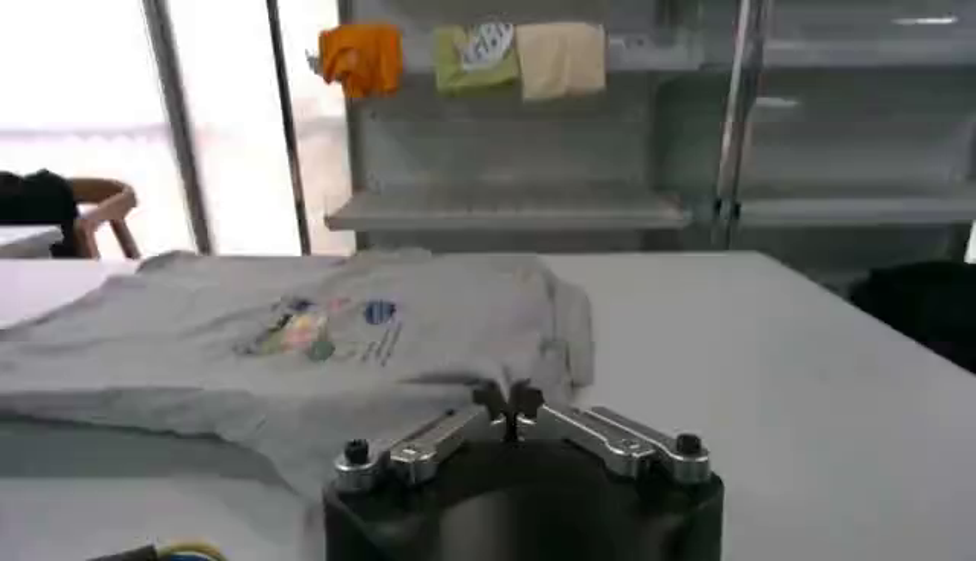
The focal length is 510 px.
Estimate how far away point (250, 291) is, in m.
0.590
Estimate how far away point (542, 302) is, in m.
0.527
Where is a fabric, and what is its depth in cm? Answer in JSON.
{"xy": [360, 51], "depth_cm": 111.2}
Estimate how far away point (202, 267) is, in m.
0.680
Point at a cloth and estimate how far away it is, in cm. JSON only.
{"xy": [560, 48], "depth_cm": 111.5}
